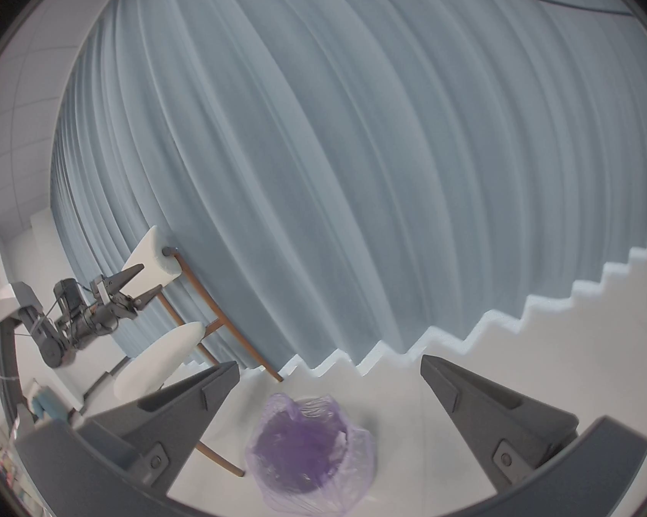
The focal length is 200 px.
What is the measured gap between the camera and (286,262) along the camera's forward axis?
27.19 inches

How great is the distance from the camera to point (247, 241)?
24.51 inches

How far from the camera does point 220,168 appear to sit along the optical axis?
0.569 m

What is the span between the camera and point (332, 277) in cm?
60.2

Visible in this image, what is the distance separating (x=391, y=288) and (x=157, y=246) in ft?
2.278

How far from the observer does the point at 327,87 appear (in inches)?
15.71

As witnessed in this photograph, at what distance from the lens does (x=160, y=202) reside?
59.4 cm

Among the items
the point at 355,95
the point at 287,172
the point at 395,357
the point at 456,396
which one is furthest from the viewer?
the point at 395,357

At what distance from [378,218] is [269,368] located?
730 mm

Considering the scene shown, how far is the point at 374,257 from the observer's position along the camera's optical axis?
19.82 inches

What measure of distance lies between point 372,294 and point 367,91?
0.535 metres

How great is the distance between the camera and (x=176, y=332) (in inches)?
23.92

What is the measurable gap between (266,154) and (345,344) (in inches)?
24.93

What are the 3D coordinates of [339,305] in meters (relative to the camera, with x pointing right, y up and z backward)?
(0.051, -0.148, -0.616)

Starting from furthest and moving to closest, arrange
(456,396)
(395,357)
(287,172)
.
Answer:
1. (395,357)
2. (287,172)
3. (456,396)

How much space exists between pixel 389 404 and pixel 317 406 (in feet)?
0.937

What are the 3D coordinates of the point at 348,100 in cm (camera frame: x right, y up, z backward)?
(6.0, 39.9, -42.0)

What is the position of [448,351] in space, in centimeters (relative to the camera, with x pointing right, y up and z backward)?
(41.6, -30.6, -54.5)

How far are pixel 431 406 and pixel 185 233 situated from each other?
974 mm

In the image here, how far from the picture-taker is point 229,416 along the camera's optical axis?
679 millimetres

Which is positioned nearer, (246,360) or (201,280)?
(201,280)

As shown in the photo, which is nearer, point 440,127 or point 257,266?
point 440,127
